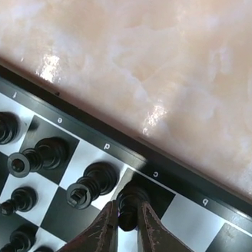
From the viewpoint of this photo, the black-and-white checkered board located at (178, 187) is 0.170 m away.
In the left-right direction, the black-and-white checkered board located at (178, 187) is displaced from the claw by 0.028 m right.
